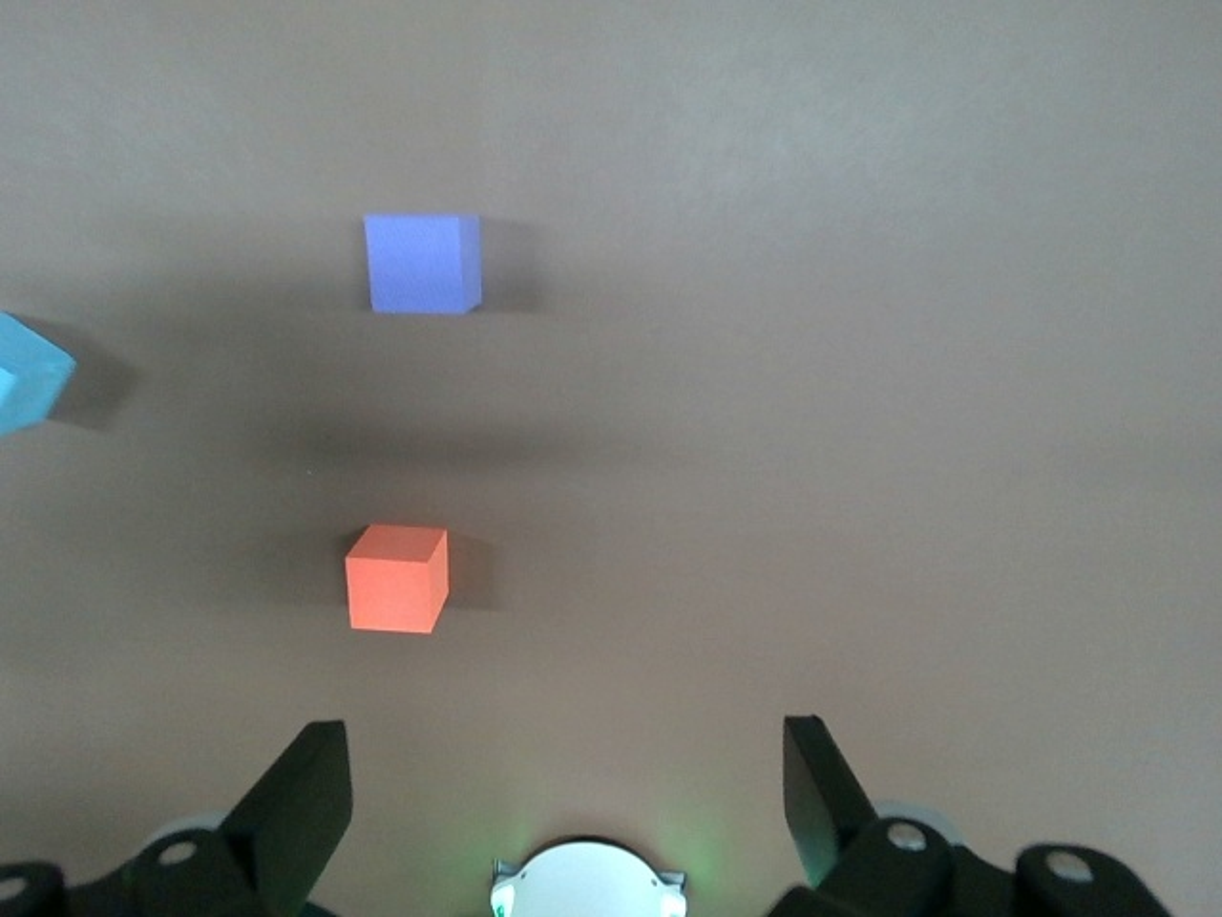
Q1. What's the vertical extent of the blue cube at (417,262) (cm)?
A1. 6.1

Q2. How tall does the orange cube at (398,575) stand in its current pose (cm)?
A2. 6.2

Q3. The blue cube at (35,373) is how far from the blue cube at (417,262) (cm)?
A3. 30.3

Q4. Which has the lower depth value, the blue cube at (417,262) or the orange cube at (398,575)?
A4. blue cube

